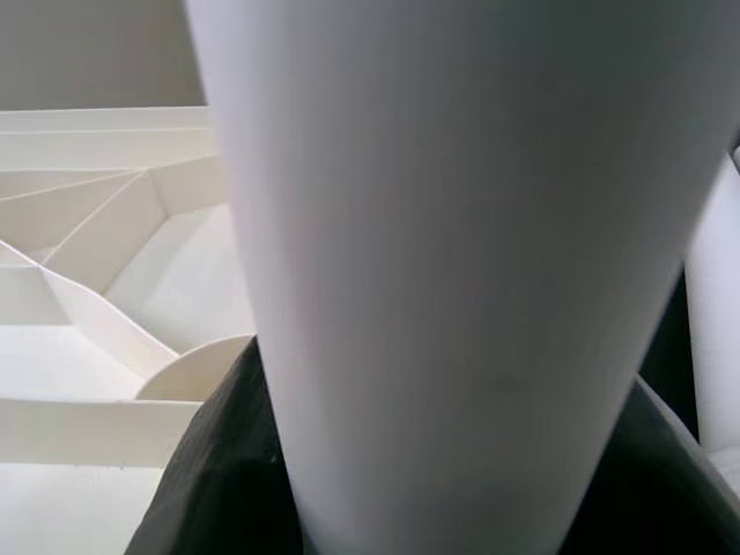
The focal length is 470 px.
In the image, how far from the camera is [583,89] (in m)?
0.042

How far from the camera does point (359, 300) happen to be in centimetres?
5.2

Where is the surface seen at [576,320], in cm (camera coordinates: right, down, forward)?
(2.4, 0.6, 5.4)

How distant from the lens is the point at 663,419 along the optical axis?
65 mm

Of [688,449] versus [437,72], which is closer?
[437,72]

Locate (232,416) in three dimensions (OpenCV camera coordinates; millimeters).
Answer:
(-18, 19, 62)

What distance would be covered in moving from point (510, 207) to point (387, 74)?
0.018 m

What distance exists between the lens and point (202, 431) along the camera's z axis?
0.062 metres

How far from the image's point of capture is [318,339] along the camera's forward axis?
2.22 inches

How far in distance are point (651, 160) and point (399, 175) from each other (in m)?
0.025

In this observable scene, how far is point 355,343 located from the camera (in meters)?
0.055

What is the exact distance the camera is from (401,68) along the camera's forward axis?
0.042 m

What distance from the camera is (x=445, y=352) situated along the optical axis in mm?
54

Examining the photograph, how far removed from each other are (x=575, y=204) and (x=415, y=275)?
0.70 inches

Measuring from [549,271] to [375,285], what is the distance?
0.019 meters

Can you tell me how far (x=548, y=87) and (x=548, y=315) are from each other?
2.4 centimetres

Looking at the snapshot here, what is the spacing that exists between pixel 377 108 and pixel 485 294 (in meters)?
0.023

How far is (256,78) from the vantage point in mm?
47

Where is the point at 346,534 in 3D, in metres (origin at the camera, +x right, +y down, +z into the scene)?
(-0.003, 0.034, 0.060)
